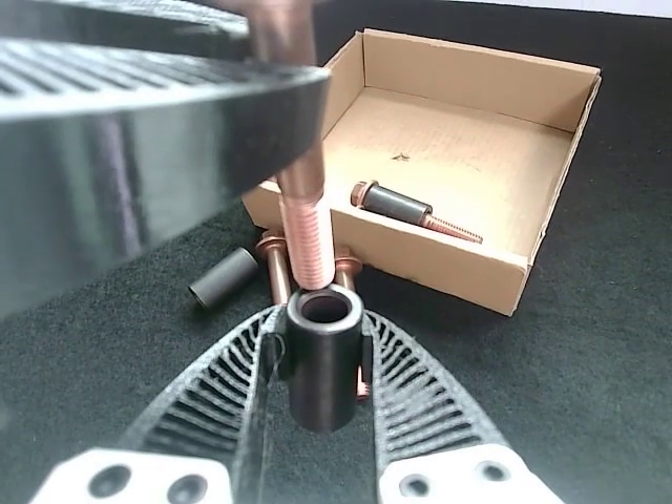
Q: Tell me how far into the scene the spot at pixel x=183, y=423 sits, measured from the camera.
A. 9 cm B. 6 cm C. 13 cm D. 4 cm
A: A
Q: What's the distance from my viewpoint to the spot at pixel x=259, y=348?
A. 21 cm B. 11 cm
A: B
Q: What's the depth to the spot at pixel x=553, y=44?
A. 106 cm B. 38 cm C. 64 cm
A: B
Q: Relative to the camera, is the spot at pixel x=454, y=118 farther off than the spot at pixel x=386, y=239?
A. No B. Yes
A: B
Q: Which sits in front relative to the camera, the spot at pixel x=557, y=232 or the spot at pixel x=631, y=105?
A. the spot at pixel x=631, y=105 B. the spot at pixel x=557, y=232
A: B
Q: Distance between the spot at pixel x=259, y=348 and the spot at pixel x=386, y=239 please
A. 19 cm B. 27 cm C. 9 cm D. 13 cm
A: D
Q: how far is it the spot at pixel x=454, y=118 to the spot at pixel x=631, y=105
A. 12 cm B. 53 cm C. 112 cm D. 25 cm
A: A
